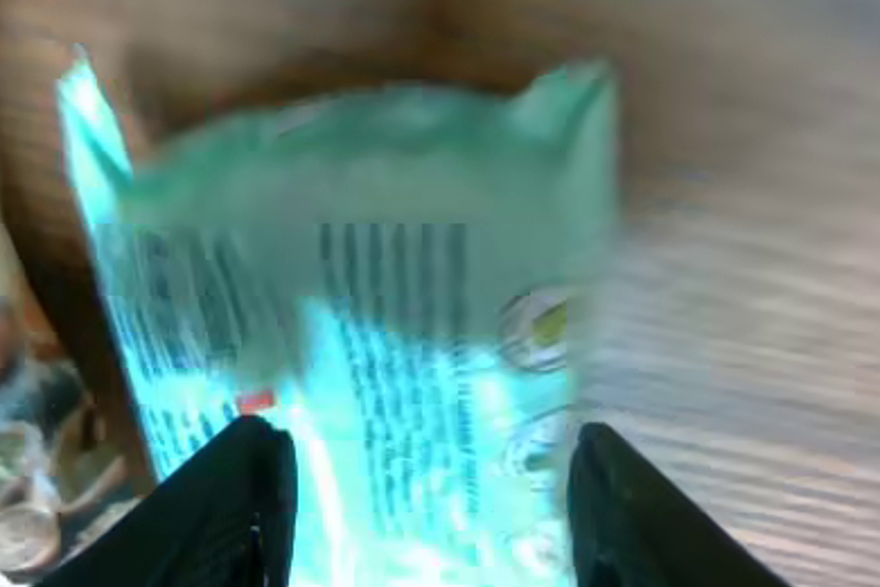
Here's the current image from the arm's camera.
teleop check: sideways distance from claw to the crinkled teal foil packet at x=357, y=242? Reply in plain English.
Measured sideways from the fingers, the position of the crinkled teal foil packet at x=357, y=242 is 8 mm left.
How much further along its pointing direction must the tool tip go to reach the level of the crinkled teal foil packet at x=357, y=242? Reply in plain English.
Looking down the gripper's axis, the fingertips are behind the crinkled teal foil packet at x=357, y=242 by 13 mm.
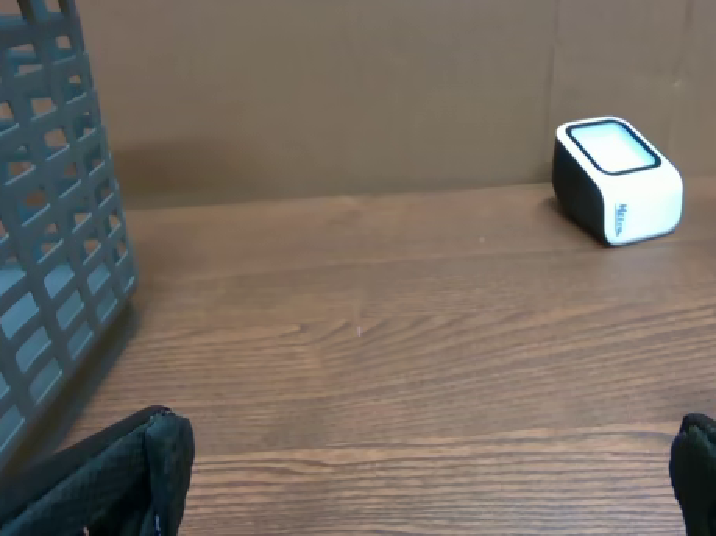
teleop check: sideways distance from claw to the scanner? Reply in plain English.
Measured sideways from the fingers, the position of the scanner is 177 mm right.
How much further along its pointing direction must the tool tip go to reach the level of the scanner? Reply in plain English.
Looking down the gripper's axis, the fingertips are behind the scanner by 382 mm.
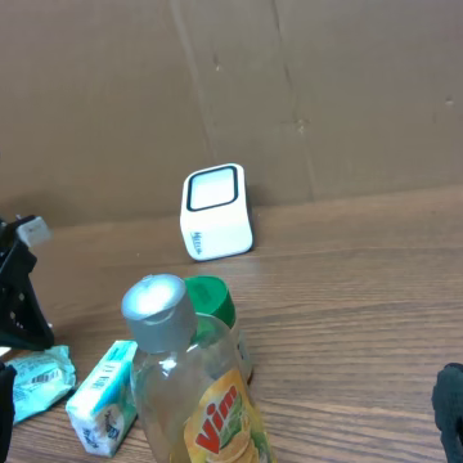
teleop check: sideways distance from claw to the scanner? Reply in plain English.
Measured sideways from the fingers, the position of the scanner is 29 mm left.
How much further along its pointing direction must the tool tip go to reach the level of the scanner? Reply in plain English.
Looking down the gripper's axis, the fingertips are behind the scanner by 423 mm.
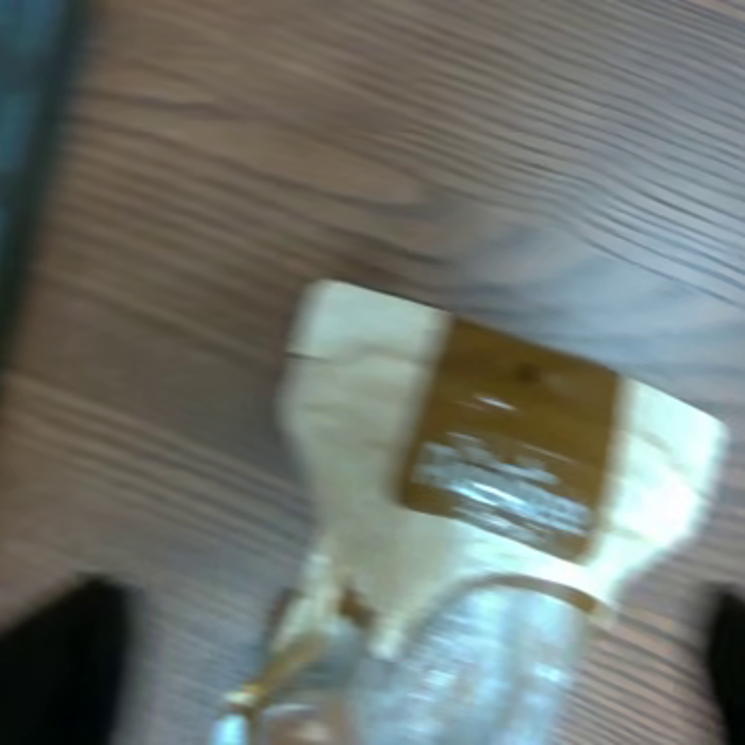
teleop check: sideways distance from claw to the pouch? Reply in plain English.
Measured sideways from the fingers, the position of the pouch is 30 mm right.
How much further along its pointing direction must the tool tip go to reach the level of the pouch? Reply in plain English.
Looking down the gripper's axis, the fingertips are behind the pouch by 111 mm.
